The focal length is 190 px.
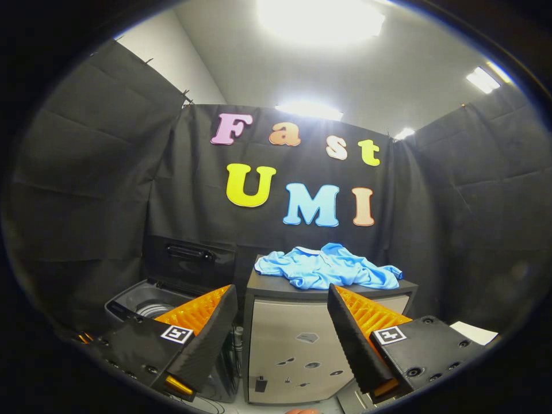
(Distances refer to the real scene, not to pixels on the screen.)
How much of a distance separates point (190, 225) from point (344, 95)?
268.8 cm

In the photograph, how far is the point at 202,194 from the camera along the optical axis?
3.768 feet

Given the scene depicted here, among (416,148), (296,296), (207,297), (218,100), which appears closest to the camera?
(207,297)

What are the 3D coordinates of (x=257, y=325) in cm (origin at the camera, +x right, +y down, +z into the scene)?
(-3.8, 24.2, 27.5)

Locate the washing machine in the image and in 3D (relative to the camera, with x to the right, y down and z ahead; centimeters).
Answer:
[145,302], at (-52.6, 41.6, 51.0)

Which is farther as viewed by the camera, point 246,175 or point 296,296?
point 246,175

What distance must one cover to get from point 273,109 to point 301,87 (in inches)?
54.70

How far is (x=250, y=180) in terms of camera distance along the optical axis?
4.021 feet

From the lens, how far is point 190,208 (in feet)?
3.632

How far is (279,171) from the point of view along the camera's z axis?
1238 millimetres

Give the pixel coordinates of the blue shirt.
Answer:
(328,268)

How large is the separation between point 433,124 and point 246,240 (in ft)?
5.523

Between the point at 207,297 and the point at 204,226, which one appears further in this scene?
the point at 204,226

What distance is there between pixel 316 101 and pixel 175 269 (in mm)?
2941

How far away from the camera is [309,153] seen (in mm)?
1249

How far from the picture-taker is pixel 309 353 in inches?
10.66

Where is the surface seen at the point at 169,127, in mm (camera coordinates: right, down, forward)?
(-794, -672, 1112)

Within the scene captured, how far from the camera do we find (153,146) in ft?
3.271

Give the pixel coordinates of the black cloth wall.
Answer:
[87,190]

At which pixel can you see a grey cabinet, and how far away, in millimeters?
(306, 339), 273 millimeters

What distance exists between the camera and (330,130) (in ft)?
4.309
